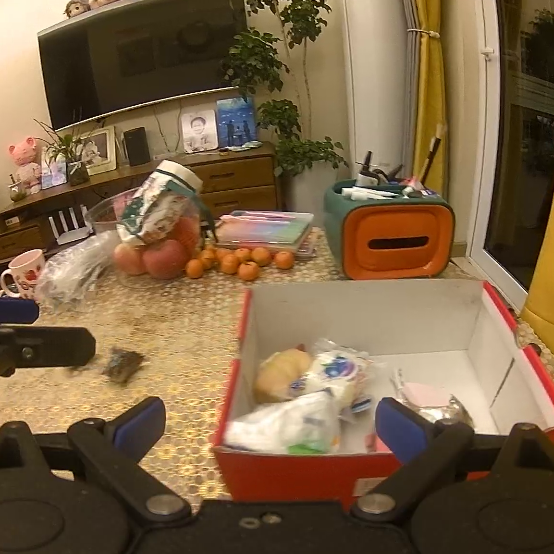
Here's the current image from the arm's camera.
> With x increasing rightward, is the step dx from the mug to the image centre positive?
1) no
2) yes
2)
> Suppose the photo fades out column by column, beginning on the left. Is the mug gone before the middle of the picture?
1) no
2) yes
2)
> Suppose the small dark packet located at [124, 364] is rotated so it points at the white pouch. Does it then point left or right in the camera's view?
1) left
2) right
2)
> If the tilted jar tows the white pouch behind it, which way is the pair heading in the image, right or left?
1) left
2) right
1)
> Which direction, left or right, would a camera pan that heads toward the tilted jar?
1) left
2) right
1)
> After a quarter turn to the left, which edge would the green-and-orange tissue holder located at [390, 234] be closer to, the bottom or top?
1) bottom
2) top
2)
